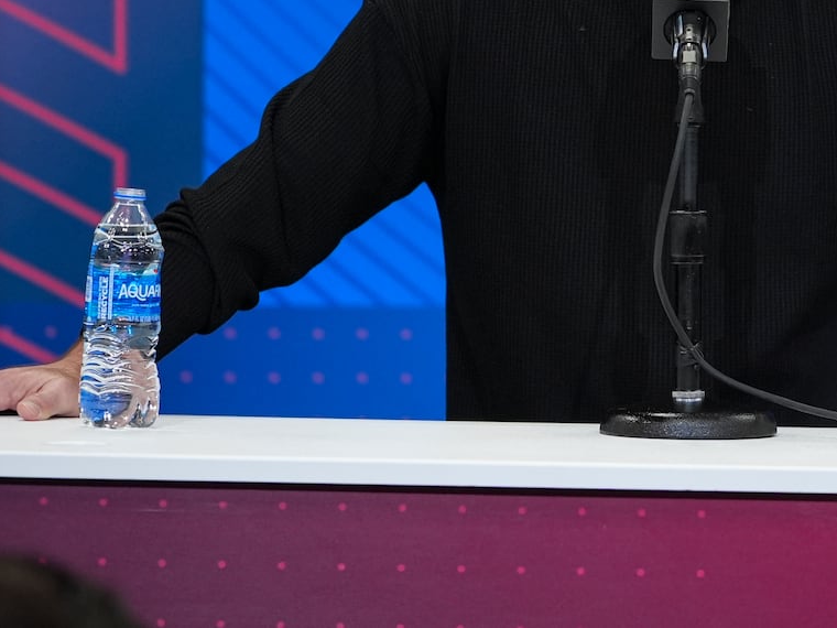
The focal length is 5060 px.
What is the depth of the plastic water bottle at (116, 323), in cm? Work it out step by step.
Edge pixels: (125, 188), (118, 428)
Physical span ≈ 20.0 cm
Span in the image = √((125 - 118)² + (428 - 188)²) = 240 px
Depth = focal length · physical span / span in the image = 5060 · 20.0 / 240 = 421.7 cm
